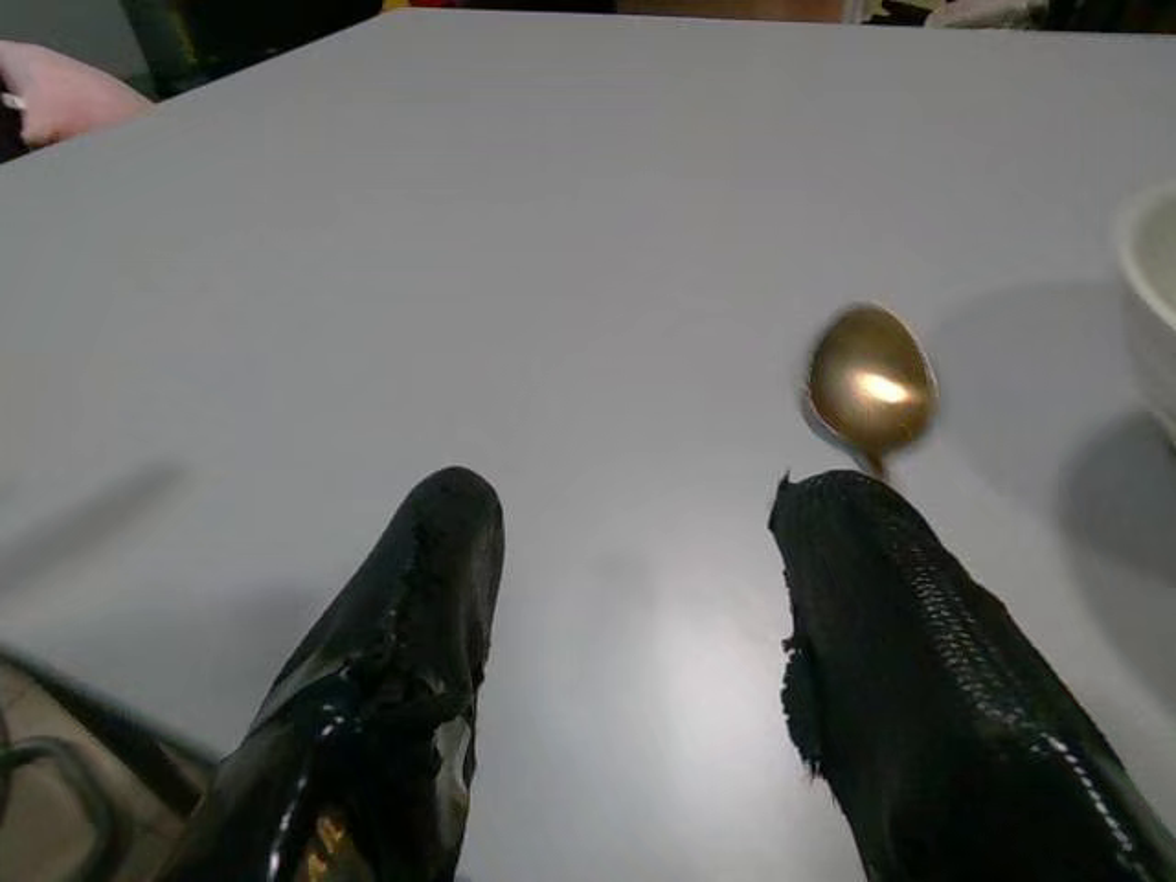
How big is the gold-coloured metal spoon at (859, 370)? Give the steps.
True span ≈ 4.4 cm
Endpoints: (823, 334), (922, 433)
Span in the image = √((922 − 823)² + (433 − 334)²) = 140 px
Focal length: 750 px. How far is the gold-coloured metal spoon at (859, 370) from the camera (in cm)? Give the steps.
Depth = focal length × true span ÷ span in the image = 750 × 4.4 ÷ 140 = 23.6 cm
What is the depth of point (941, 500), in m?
0.199
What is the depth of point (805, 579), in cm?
8.7
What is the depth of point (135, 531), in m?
0.211
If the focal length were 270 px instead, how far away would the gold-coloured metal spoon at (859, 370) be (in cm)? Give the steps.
Depth = focal length × true span ÷ span in the image = 270 × 4.4 ÷ 140 = 8.5 cm
